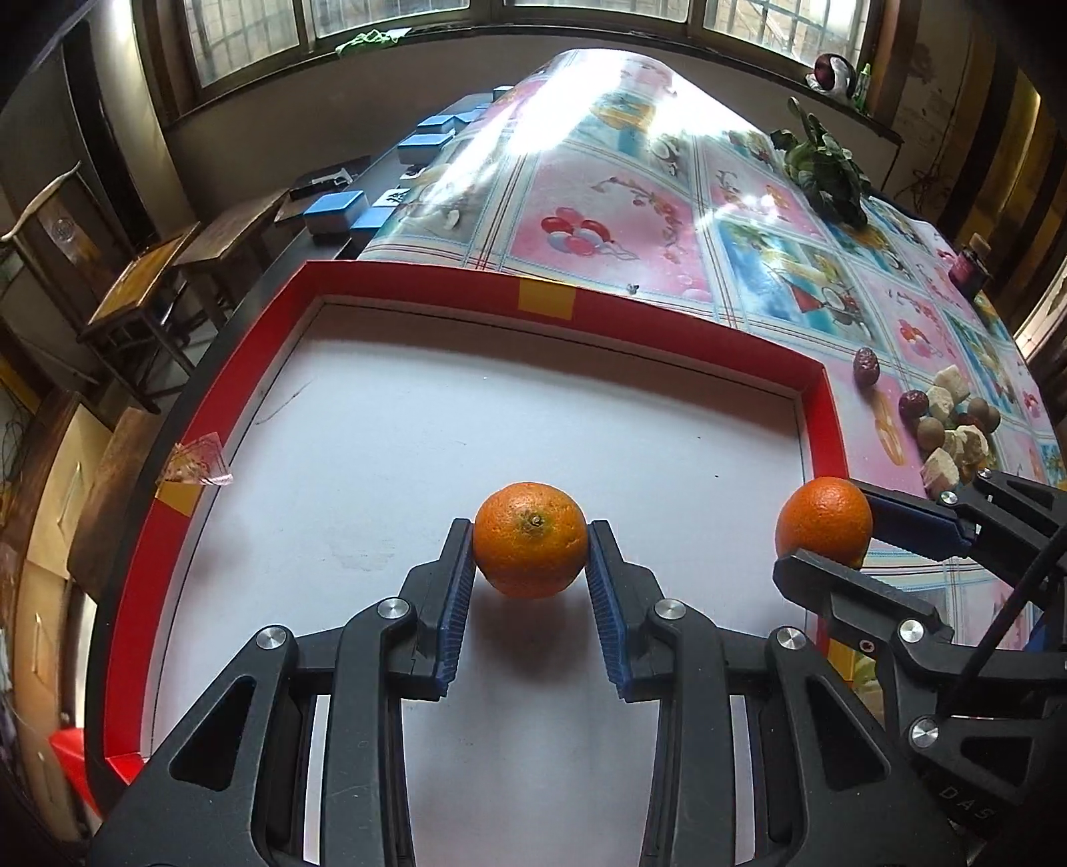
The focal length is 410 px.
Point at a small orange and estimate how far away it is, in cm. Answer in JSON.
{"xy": [531, 543], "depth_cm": 10.3}
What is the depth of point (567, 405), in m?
0.17
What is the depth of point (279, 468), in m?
0.15
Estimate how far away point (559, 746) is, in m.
0.10
